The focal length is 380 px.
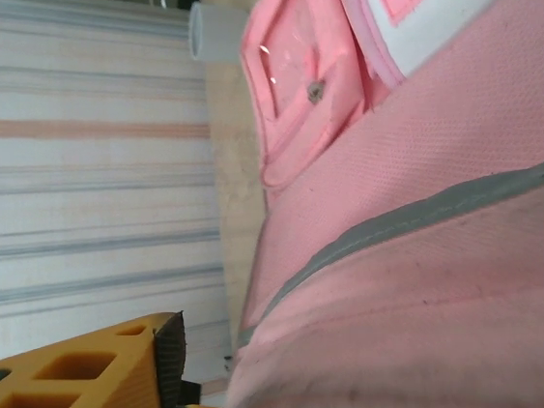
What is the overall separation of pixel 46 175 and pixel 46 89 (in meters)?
0.169

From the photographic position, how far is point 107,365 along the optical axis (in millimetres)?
72

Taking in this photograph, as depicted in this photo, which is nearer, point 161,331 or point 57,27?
point 161,331

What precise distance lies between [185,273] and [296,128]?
1.937 ft

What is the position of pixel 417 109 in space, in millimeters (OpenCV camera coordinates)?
(57, -37, 145)

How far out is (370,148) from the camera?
0.543 ft

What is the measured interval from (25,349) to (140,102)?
0.499m

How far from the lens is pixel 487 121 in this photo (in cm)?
12.0

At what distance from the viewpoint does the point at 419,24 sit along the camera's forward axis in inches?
5.77

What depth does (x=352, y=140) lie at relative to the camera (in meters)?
0.177

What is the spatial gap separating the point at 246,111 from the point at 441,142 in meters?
0.456

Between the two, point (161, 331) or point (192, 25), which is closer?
point (161, 331)

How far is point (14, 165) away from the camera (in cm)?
68.8

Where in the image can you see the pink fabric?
(425,291)

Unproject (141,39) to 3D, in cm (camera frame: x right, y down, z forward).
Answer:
(-27.9, -35.2, 80.0)

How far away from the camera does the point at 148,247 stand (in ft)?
2.453

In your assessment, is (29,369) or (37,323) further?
(37,323)

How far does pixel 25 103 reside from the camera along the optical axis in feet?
2.323
